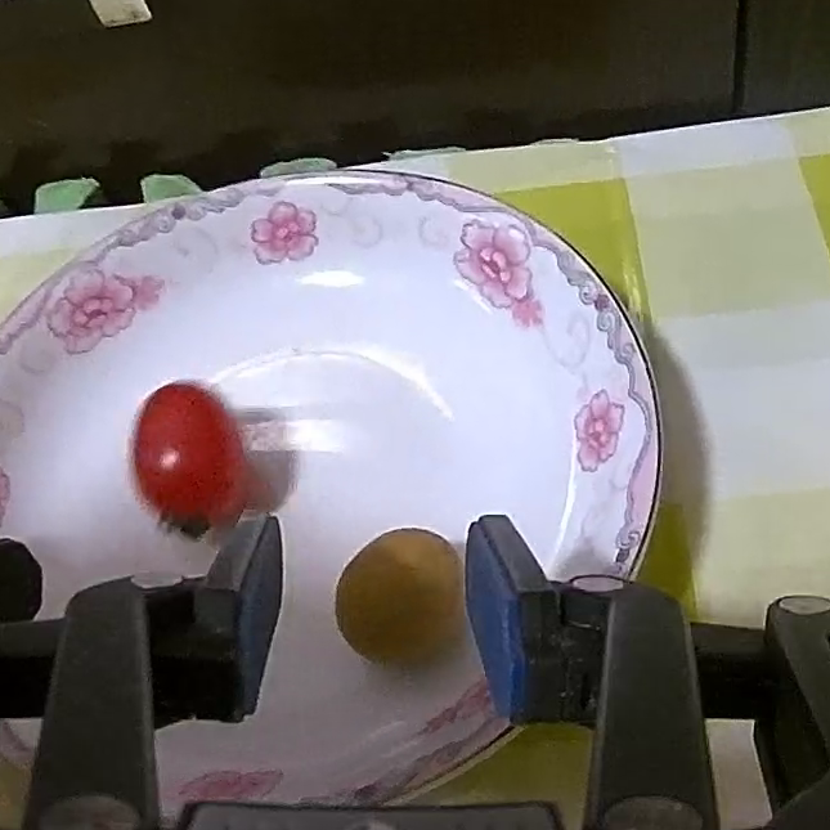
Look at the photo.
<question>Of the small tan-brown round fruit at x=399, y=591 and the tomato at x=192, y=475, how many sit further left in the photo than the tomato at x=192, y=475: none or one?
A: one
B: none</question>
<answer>B: none</answer>
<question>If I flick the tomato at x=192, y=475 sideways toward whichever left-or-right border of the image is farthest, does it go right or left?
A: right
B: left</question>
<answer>A: right</answer>
